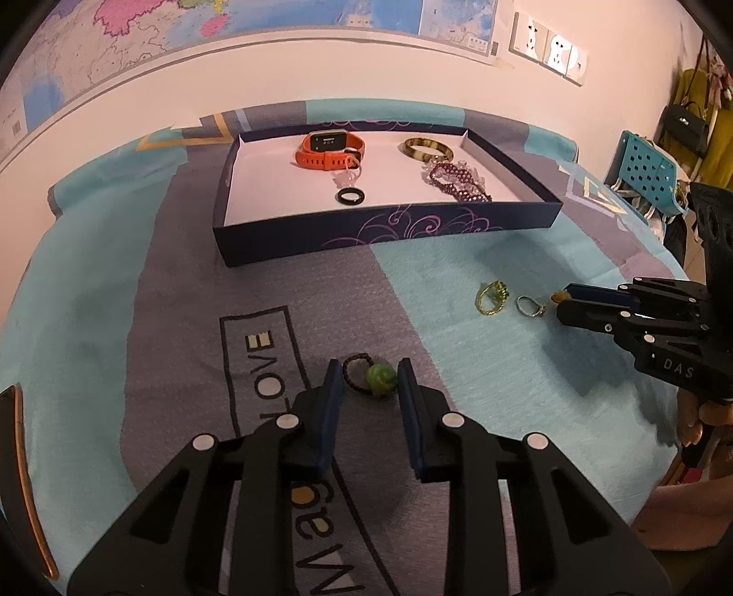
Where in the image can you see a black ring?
(351,196)

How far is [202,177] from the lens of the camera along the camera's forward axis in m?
0.237

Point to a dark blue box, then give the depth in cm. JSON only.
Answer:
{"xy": [390, 229], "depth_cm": 18.5}

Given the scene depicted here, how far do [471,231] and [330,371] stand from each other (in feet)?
0.536

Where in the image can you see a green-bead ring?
(380, 379)

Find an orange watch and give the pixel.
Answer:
[330, 149]

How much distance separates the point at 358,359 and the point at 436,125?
321 millimetres

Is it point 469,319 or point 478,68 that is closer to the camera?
point 469,319

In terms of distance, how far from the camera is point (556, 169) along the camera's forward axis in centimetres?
37.1

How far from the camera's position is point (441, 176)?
0.866ft

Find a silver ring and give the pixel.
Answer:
(530, 306)

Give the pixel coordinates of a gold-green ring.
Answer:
[493, 298]

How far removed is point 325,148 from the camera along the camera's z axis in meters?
0.276

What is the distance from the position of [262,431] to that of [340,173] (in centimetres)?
23.7

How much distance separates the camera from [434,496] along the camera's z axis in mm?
97

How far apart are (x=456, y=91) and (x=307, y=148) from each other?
0.289m

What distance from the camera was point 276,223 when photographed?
15.4cm

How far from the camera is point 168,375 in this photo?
0.116 meters

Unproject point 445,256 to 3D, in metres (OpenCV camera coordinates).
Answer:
(0.055, -0.028, 0.192)

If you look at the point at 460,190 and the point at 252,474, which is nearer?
the point at 252,474

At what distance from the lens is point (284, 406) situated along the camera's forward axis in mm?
118

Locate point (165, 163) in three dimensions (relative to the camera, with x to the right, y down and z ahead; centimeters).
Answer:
(-27.5, -18.0, 27.7)

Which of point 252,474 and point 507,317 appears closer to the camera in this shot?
point 252,474
